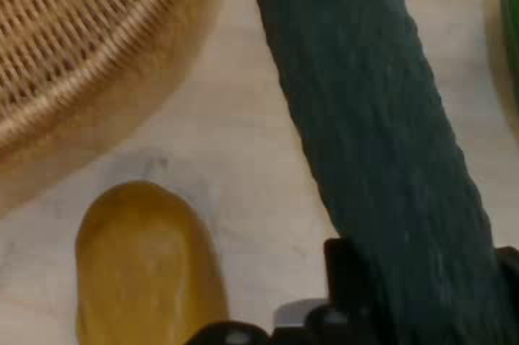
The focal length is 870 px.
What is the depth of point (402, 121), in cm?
16.9
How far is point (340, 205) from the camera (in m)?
0.17
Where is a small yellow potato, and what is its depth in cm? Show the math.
Pixel: (146, 280)
Edges: (76, 314), (214, 250)
Span in pixels = √((214 - 76)² + (314 - 250)²) = 152 px
Physical span ≈ 6.0 cm
Distance from the camera = focal length × physical span / span in pixels = 870 × 6.0 / 152 = 34.3 cm
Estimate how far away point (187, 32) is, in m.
0.41
